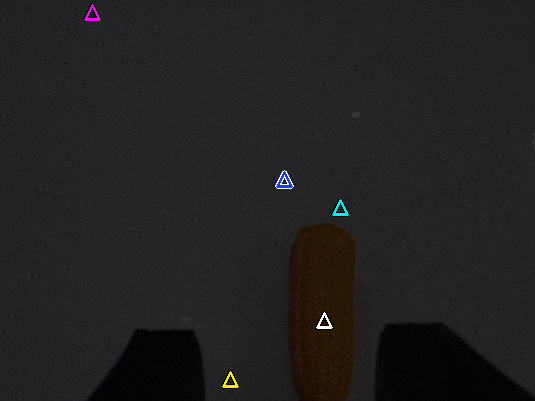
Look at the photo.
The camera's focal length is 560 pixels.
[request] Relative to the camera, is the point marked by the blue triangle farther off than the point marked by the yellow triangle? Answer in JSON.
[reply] {"result": true}
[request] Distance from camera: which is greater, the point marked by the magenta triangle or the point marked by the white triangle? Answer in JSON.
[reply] {"result": "point marked by the magenta triangle"}
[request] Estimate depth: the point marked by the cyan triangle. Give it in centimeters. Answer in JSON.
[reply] {"result_cm": 46.2}
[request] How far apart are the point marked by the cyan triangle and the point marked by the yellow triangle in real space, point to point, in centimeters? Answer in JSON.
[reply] {"result_cm": 17.1}
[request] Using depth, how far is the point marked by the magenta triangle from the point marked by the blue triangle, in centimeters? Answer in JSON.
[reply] {"result_cm": 39.9}
